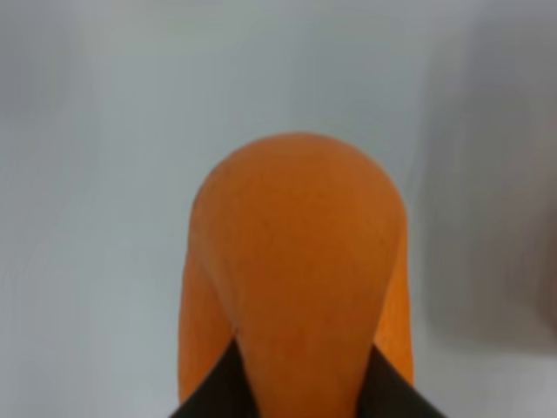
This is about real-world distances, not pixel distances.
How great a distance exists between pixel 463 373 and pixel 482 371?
0.012 metres

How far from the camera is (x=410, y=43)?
308mm

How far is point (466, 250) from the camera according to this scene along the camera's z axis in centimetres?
33.1

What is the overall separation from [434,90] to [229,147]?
126 mm

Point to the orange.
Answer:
(296, 261)

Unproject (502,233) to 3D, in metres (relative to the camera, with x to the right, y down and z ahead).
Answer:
(0.139, 0.017, 0.329)

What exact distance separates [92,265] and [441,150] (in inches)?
8.79

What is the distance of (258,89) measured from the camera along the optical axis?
31.1cm

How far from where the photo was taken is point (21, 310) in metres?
0.331

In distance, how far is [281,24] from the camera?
0.304m

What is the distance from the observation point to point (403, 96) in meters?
0.313

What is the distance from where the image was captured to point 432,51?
0.309 metres

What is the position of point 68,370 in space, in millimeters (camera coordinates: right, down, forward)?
(-132, 104, 337)

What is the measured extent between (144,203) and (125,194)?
0.012m

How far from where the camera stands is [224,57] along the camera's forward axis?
0.307 metres
